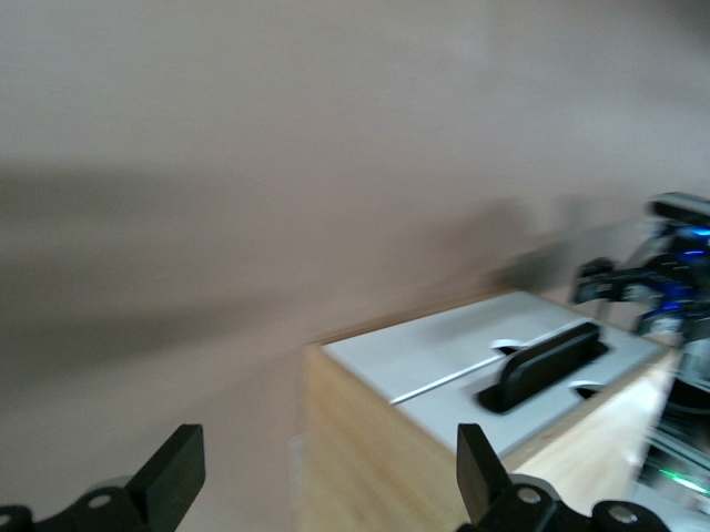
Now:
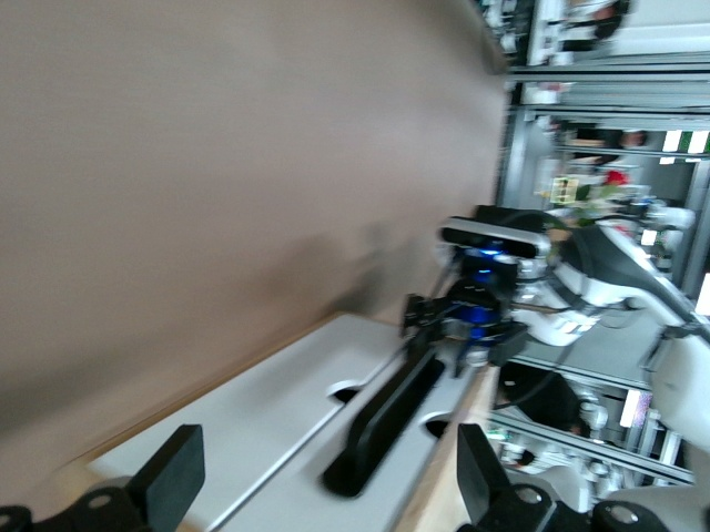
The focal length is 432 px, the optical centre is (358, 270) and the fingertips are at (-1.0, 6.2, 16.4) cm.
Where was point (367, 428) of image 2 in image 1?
[518, 368]
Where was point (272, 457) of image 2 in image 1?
[441, 374]
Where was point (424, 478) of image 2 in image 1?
[563, 420]
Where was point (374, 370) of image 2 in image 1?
[537, 338]
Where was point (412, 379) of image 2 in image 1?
[569, 345]
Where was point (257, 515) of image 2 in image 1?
[425, 404]
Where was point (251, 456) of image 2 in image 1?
[425, 369]
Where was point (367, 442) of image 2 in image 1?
[517, 380]
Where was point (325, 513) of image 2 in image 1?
[475, 417]
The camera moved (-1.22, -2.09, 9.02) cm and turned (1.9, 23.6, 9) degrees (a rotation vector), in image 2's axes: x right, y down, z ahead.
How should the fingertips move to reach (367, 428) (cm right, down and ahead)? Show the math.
In image 1: (518, 368)
Lens distortion: small
With the camera's turn undone = (518, 368) rotated by (-1.9, -23.6, -9) degrees = (348, 365)
Disparity in y = 365 - 428 = -63 px
Pixels from centre = 365 - 270 = 95 px
Depth = (focal length * move down - pixels from centre * move ahead) / disparity = (432 * (-2.09) - 95 * 9.02) / (-63) = (-902.88 - 856.9) / (-63) = -1759.78 / (-63) = 27.9 cm
Right of the camera = (x - centre x) * depth / focal length = (367 - 358) * 27.9 / 432 = 0.6 cm
Down from the camera = (y - centre y) * depth / focal length = (428 - 270) * 27.9 / 432 = 10.2 cm
From the fingertips = (right, down, depth) - fingertips = (0.6, 10.2, 27.9) - (-1.0, 6.2, 16.4) = (1.6, 4.0, 11.5) cm
Would closing now pinch that exact spot? no
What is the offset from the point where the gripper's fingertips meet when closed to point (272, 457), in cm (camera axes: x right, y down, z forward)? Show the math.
In image 1: (441, 374)
Lens distortion: small
With the camera's turn undone = (441, 374) rotated by (-1.9, -23.6, -9) degrees = (278, 389)
Disparity in y = 389 - 457 = -68 px
Pixels from centre = 389 - 270 = 119 px
Depth = (focal length * move down - pixels from centre * move ahead) / disparity = (432 * (-2.09) - 119 * 9.02) / (-68) = (-902.88 - 1073.38) / (-68) = -1976.26 / (-68) = 29.1 cm
Right of the camera = (x - centre x) * depth / focal length = (272 - 358) * 29.1 / 432 = -5.8 cm
Down from the camera = (y - centre y) * depth / focal length = (457 - 270) * 29.1 / 432 = 12.6 cm
From the fingertips = (right, down, depth) - fingertips = (-5.8, 12.6, 29.1) - (-1.0, 6.2, 16.4) = (-4.8, 6.4, 12.7) cm
Would closing now pinch that exact spot? no
